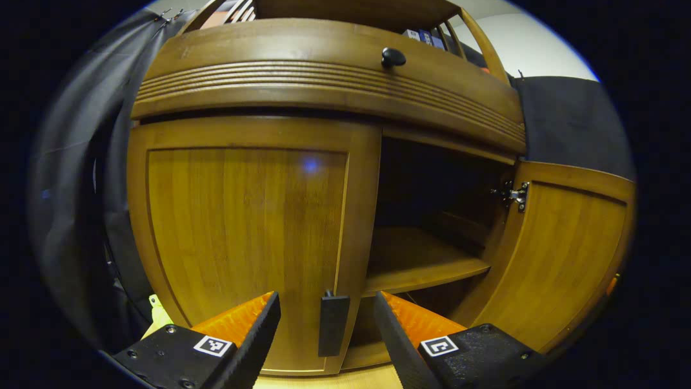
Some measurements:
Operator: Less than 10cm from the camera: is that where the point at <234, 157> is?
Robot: no
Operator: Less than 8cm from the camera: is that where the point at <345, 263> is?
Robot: no
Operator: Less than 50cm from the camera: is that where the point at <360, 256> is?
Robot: yes
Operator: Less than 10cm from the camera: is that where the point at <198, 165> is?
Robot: no
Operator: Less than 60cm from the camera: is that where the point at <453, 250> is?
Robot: yes
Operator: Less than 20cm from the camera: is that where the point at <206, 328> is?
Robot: yes
